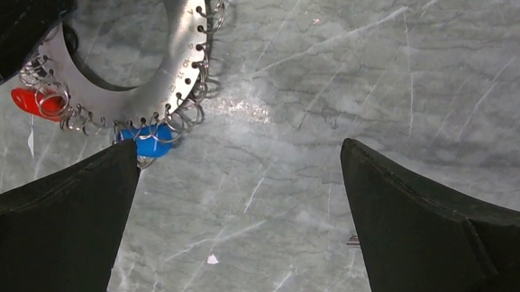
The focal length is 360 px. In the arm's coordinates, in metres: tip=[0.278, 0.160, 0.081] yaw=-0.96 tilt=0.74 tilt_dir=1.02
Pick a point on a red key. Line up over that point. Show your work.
Red key: at (24, 98)
Where the gripper would land: (284, 111)
Gap right in the picture ≈ -0.203 m
Gap up in the picture ≈ -0.002 m
Picture right, in the arm's axes = (cos(yaw), sin(yaw)) = (cos(-0.96), sin(-0.96)) = (0.574, -0.819)
Picture up, in the arm's axes = (-sin(yaw), cos(yaw)) = (0.819, 0.574)
Move = gap right * picture right + gap up * picture up = -0.203 * (0.574, -0.819) + (-0.002) * (0.819, 0.574) = (-0.118, 0.165) m
Target = tip + move = (0.278, 0.160) + (-0.118, 0.165) = (0.160, 0.325) m
Length of the move = sqrt((-0.118)^2 + 0.165^2) = 0.203 m
Already lined up (within 0.02 m)? 0.203 >= 0.02, so no
